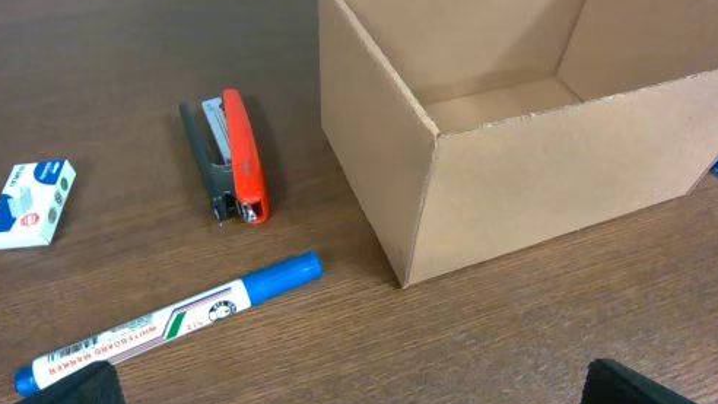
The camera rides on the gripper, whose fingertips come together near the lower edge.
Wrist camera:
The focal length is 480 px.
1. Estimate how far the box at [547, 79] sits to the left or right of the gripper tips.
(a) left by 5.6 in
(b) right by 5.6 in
b
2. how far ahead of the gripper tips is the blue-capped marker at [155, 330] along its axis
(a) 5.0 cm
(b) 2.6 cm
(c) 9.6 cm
c
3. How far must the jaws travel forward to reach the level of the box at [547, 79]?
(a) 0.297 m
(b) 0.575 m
a
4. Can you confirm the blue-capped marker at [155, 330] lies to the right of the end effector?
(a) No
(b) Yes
a
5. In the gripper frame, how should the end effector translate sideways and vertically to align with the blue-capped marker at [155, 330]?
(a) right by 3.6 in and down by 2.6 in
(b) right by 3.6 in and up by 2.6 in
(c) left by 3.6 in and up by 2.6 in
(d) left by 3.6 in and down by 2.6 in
d
